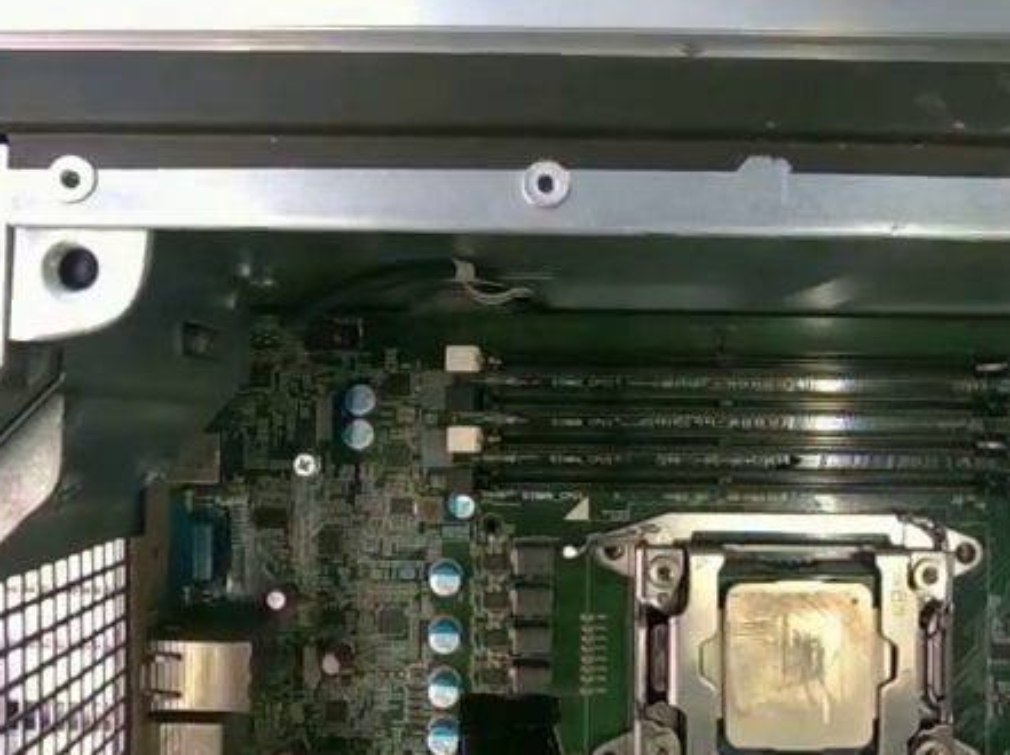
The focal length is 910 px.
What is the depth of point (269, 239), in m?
0.100
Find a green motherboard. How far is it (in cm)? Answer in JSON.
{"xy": [417, 470], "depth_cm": 24.2}
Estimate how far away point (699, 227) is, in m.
0.095
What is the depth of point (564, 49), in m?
0.271
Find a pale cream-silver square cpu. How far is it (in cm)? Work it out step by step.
Location: (800, 637)
Endpoints: (801, 579), (801, 751)
Size in pixels = 751 - 579 = 172 px
True size: about 4.4 cm
Depth = focal length * true size / size in pixels = 910 * 4.4 / 172 = 23.3 cm
